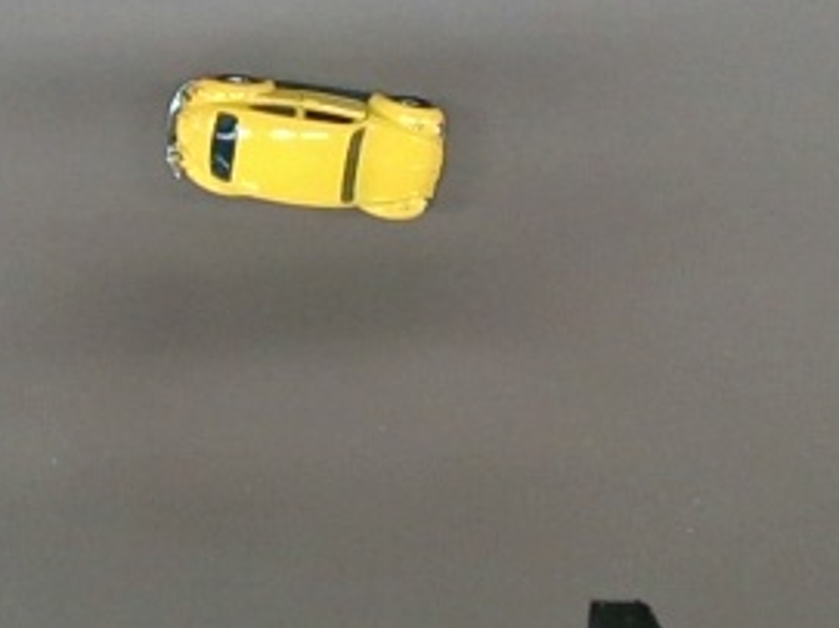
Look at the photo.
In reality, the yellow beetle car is 45 mm wide.
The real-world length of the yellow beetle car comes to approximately 106 mm.
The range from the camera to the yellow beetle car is 454 mm.
